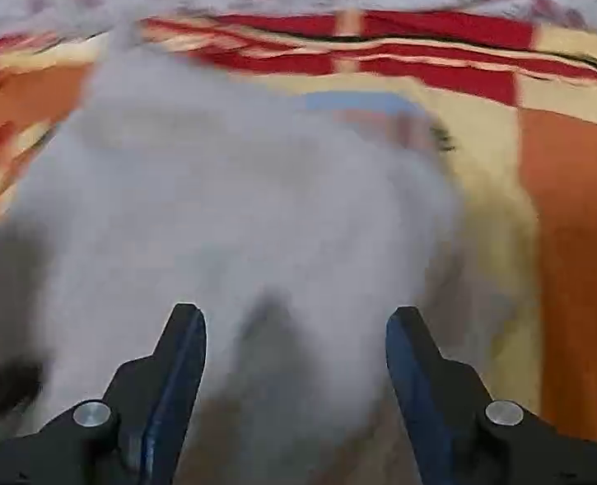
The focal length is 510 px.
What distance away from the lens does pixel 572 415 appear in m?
0.173

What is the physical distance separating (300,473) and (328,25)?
1.098 feet

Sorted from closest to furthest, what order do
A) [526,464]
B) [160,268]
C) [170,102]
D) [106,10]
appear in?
1. [526,464]
2. [160,268]
3. [170,102]
4. [106,10]

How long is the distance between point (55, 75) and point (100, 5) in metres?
0.084

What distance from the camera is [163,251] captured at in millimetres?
179

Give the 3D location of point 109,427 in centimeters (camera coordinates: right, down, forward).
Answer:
(-3.1, 3.1, 7.6)

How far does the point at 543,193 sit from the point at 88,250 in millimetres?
219

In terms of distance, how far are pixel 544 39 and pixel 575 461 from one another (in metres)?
0.330

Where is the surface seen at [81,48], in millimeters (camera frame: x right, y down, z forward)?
(-206, -179, 422)

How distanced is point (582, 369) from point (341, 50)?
277mm

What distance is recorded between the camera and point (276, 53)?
370mm

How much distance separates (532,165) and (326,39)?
0.192m

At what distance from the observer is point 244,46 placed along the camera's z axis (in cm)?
38.0

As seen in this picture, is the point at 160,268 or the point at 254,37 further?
the point at 254,37

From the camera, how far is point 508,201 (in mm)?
242

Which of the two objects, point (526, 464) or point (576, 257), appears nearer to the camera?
point (526, 464)

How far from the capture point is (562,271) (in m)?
0.213

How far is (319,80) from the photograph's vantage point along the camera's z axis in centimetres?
34.5

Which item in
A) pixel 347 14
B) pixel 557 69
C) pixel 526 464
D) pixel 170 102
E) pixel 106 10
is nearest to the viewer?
pixel 526 464

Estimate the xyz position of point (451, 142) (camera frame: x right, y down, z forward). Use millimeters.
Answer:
(89, -57, 280)

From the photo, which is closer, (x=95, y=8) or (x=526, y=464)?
(x=526, y=464)

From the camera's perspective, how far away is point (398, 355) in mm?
109

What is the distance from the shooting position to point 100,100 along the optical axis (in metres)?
0.215
